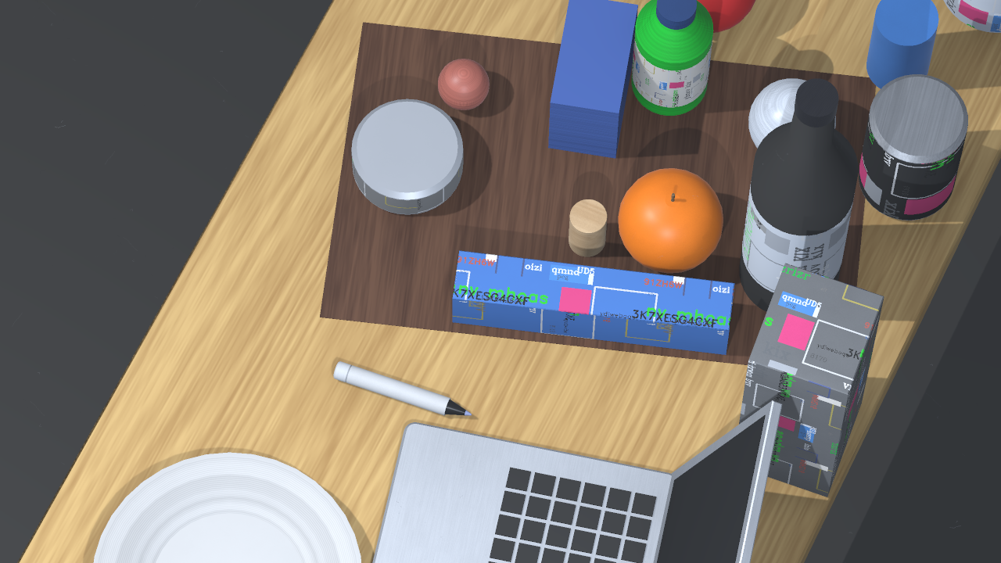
Camera distance of the bottle at (798, 195)?
1. 328 cm 2. 1385 cm 3. 675 cm 4. 2845 cm
-> 1
please estimate depth for the can at (913, 147)
1. 96 cm 2. 146 cm 3. 223 cm 4. 340 cm
-> 4
What depth does the camera see the surface at (694, 218) at?
1. 160 cm 2. 234 cm 3. 342 cm 4. 500 cm
-> 3
